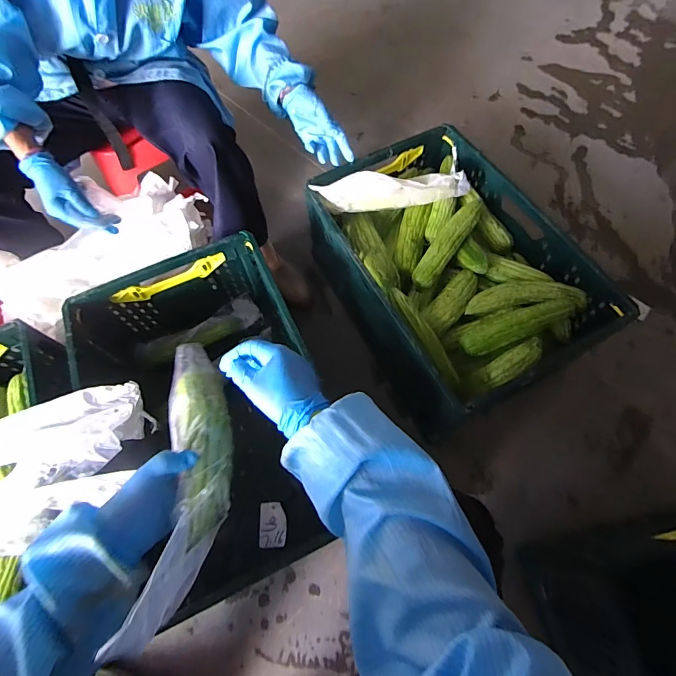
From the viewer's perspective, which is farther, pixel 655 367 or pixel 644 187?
pixel 644 187

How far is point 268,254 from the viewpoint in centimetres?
102.6

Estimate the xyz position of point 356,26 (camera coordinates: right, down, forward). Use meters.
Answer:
(0.081, -1.381, 1.653)

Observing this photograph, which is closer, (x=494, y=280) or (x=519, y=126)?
(x=494, y=280)

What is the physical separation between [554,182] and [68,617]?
1505 millimetres

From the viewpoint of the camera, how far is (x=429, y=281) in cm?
80.5

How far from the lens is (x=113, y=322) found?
852 millimetres

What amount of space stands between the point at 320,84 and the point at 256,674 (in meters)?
1.747

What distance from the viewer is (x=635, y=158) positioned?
4.327ft

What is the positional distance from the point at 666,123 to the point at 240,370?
178.4 cm

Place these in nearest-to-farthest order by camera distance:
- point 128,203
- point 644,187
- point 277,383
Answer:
point 277,383, point 128,203, point 644,187

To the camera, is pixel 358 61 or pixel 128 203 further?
pixel 358 61

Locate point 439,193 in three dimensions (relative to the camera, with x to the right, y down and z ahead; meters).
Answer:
(0.221, -0.319, 0.850)

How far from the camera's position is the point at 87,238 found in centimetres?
85.5

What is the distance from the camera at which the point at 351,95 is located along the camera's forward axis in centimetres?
145.1

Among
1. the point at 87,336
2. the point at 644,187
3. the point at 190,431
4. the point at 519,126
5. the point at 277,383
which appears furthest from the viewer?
the point at 519,126

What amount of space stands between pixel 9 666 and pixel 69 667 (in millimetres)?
50

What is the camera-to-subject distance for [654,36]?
64.16 inches

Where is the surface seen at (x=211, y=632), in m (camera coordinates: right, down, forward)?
(-0.246, 0.564, 0.787)

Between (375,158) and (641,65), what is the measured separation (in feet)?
4.805

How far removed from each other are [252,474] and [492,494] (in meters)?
0.522

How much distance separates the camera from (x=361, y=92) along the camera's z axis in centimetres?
145.9

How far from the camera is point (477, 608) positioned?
31.6 centimetres
